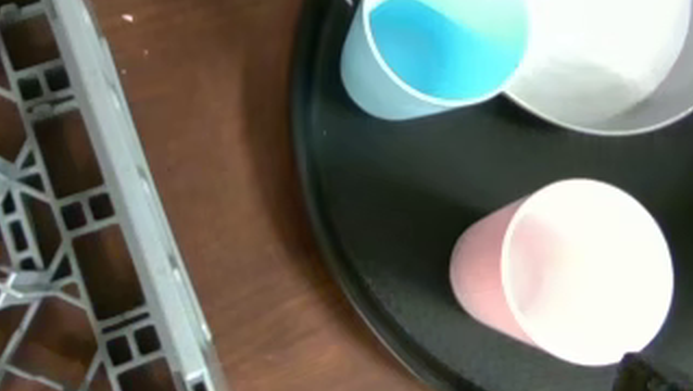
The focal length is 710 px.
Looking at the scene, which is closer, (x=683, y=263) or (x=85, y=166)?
(x=85, y=166)

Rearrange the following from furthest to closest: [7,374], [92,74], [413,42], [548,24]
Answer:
1. [548,24]
2. [413,42]
3. [7,374]
4. [92,74]

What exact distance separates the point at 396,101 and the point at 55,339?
0.198 meters

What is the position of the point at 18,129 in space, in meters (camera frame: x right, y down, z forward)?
(-0.162, -0.032, 0.333)

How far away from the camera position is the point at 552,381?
392 millimetres

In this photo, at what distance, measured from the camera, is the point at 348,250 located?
37.1 cm

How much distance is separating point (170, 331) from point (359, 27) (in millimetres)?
151

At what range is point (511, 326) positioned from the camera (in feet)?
1.004

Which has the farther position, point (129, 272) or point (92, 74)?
point (129, 272)

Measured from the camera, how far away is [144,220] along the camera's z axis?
252 mm

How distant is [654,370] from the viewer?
9.3 cm

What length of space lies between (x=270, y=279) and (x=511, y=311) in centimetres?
12.6

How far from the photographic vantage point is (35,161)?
32.9 centimetres

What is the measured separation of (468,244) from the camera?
1.143ft

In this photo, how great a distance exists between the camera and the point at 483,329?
1.262 feet

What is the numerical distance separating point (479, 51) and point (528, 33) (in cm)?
3.2

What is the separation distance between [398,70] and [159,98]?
12.7 cm

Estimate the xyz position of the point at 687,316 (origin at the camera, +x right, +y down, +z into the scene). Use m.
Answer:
(0.187, 0.066, 0.415)

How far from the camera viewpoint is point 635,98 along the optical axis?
1.378 feet

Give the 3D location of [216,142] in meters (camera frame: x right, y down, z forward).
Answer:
(-0.069, -0.028, 0.365)

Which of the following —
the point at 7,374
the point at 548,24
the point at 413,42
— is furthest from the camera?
the point at 548,24

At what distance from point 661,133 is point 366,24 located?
215 mm

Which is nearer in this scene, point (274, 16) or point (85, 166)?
point (85, 166)
